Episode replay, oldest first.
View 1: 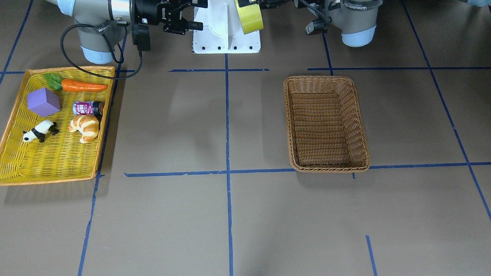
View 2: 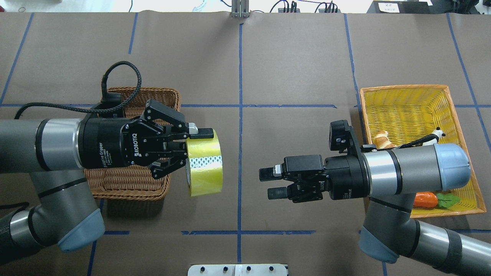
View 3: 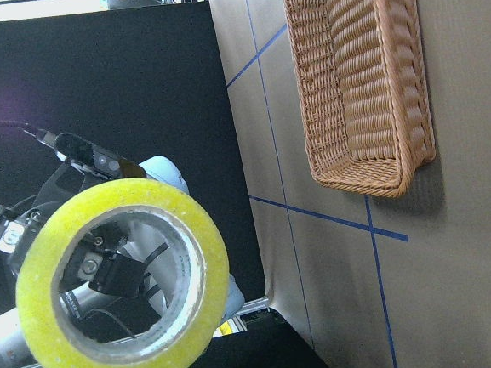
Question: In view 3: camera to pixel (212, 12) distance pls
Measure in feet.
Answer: 4.5 ft.

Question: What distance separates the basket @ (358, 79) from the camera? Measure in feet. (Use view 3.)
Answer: 1.9 ft.

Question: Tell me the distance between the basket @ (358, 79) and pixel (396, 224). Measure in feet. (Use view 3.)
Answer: 0.7 ft.

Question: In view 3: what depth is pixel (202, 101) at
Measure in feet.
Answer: 4.6 ft.

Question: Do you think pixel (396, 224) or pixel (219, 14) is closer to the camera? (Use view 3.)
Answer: Pixel (396, 224).

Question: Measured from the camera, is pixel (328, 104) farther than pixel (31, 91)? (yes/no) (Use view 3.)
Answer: No.

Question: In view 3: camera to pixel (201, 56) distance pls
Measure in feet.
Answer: 4.6 ft.

